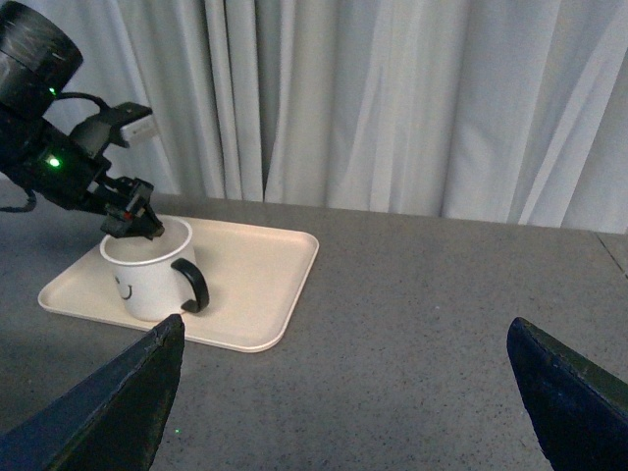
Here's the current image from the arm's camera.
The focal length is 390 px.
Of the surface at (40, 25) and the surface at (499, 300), the surface at (499, 300) is lower.
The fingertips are 238 mm off the tabletop.
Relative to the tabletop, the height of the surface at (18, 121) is 227 mm.
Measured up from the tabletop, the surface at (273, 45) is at 255 mm.
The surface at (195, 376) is 0 mm above the tabletop.
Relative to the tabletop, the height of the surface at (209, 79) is 206 mm.
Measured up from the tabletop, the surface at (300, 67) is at 228 mm.
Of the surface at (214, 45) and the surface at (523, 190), the surface at (523, 190) is lower.
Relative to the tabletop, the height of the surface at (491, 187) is 70 mm.
